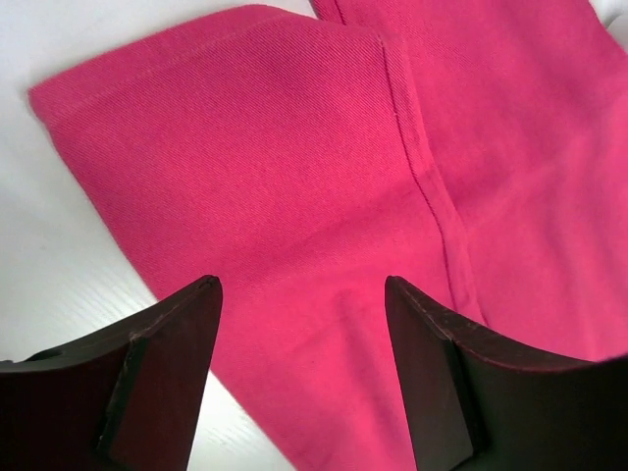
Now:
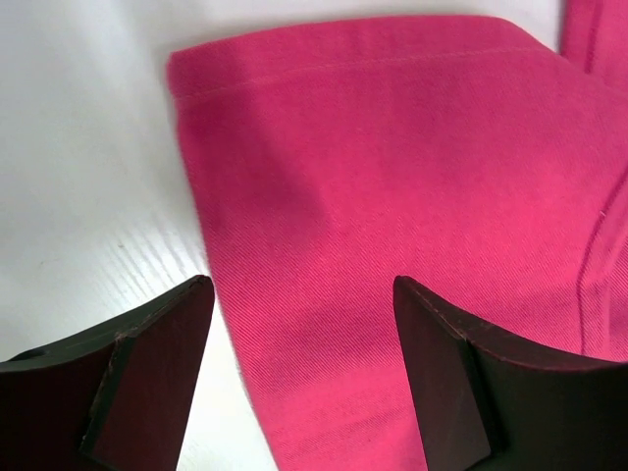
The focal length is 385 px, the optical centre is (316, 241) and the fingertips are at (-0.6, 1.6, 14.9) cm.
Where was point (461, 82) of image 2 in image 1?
[244, 52]
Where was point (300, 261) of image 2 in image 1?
[188, 221]
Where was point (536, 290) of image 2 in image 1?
[383, 190]
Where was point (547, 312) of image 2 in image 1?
[397, 203]
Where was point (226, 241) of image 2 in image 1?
[122, 218]
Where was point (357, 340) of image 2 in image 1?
[255, 269]
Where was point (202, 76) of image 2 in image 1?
[56, 100]
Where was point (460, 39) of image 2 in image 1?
[228, 25]
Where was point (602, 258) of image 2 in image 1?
[417, 148]
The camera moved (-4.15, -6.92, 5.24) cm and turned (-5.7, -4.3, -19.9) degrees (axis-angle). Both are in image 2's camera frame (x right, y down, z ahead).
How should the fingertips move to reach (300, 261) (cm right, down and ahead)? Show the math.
In image 1: (188, 221)
Lens distortion: small
With the camera's turn undone = (188, 221) rotated by (5.7, 4.3, 19.9) degrees = (238, 146)
Disparity in y = 146 - 261 = -115 px
Pixels from centre = 146 - 241 = -95 px
Depth = (focal length × move down - pixels from centre × move ahead) / disparity = (385 × (-6.92) - (-95) × 5.24) / (-115) = (-2664.2 - (-497.8)) / (-115) = -2166.4 / (-115) = 18.8 cm
Right of the camera = (x - centre x) × depth / focal length = (300 - 316) × 18.8 / 385 = -0.8 cm
Down from the camera = (y - centre y) × depth / focal length = (261 - 241) × 18.8 / 385 = 1.0 cm
Offset = (right, down, depth) - fingertips = (-0.8, 1.0, 18.8) - (-0.6, 1.6, 14.9) = (-0.2, -0.6, 3.9) cm
Between the fingers? no
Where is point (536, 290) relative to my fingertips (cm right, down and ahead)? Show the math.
In image 1: (383, 190)
Lens distortion: small
With the camera's turn undone = (383, 190) rotated by (5.7, 4.3, 19.9) degrees = (435, 182)
Disparity in y = 182 - 290 = -108 px
Pixels from centre = 182 - 241 = -59 px
Depth = (focal length × move down - pixels from centre × move ahead) / disparity = (385 × (-6.92) - (-59) × 5.24) / (-108) = (-2664.2 - (-309.16)) / (-108) = -2355.04 / (-108) = 21.8 cm
Right of the camera ≈ 12.6 cm
Down from the camera ≈ 2.9 cm
Offset = (right, down, depth) - fingertips = (12.6, 2.9, 21.8) - (-0.6, 1.6, 14.9) = (13.2, 1.3, 6.9) cm
Between the fingers? no
